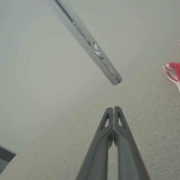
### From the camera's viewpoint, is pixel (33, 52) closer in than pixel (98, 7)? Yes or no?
No

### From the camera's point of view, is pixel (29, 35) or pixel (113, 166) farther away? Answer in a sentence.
Pixel (29, 35) is further away.

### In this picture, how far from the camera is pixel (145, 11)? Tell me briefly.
Looks like 46.3 cm.

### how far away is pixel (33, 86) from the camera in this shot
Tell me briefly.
Close to 68.8 cm.

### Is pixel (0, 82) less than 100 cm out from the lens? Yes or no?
Yes

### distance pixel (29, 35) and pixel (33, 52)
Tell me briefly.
7.0 cm

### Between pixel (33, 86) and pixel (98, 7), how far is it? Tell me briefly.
Best guess: 49.0 cm.

